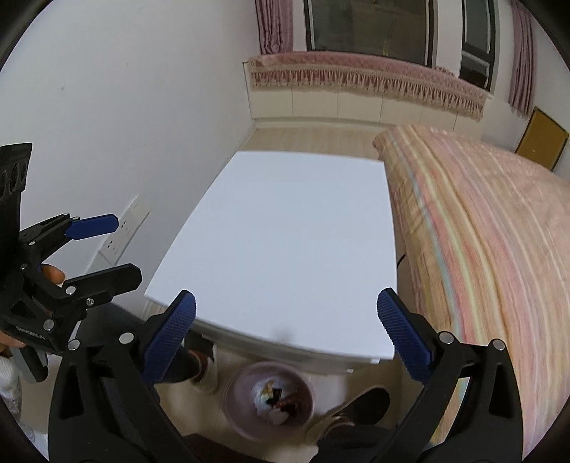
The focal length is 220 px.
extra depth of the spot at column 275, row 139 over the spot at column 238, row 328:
1329 mm
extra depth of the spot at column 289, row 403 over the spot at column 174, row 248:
170 mm
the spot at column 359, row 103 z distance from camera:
1360 mm
